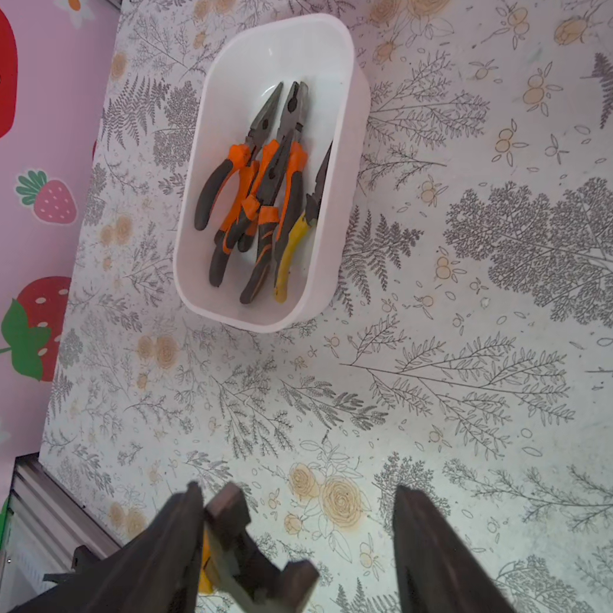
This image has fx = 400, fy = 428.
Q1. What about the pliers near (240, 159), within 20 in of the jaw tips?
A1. yes

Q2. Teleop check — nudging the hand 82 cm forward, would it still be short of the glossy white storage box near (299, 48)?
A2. no

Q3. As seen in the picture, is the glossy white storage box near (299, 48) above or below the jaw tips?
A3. above

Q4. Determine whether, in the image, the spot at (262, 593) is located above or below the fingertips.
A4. below

